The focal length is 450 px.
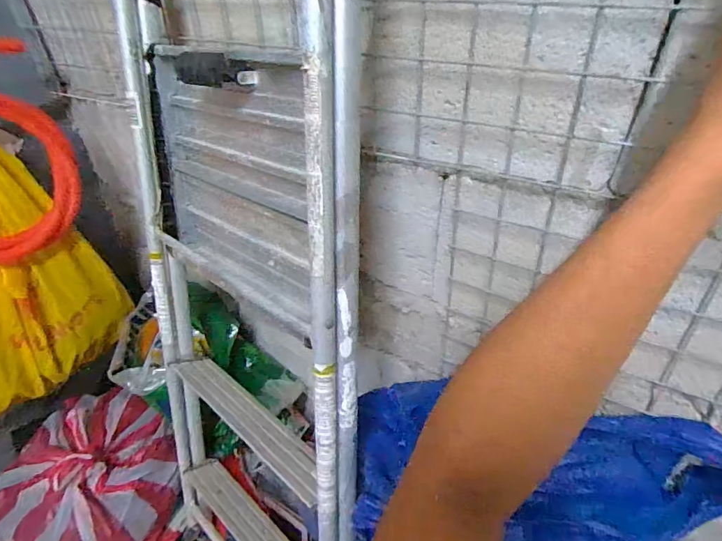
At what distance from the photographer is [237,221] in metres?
0.550

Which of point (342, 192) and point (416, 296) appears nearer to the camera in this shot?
point (342, 192)

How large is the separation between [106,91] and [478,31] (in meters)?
0.638

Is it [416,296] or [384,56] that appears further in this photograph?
[416,296]

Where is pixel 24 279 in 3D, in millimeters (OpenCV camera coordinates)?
(-566, 16, 741)

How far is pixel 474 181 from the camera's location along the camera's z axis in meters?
0.535

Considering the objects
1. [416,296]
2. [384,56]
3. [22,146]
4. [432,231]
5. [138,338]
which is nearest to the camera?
[384,56]

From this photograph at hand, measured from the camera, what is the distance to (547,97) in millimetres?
446

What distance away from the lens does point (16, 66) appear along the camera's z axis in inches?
32.05

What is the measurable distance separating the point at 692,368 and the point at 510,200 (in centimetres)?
28.3

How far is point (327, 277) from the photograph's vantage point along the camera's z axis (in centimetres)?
39.7

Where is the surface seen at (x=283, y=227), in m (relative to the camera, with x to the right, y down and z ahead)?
(-0.086, -0.048, 0.495)

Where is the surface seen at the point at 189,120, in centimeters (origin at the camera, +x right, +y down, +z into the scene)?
(-21.9, -19.1, 56.6)

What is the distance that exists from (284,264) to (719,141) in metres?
0.398

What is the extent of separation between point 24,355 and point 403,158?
713 mm

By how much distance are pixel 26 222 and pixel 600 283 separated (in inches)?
33.62

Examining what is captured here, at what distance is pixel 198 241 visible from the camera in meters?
0.645

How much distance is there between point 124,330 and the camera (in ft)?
2.970

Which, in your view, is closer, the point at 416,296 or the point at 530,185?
the point at 530,185

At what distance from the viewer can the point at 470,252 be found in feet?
1.934

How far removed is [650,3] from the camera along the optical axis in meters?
0.369

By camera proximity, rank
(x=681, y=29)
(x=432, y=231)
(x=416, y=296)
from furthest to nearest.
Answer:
(x=416, y=296) → (x=432, y=231) → (x=681, y=29)

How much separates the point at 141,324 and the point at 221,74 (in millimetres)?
668
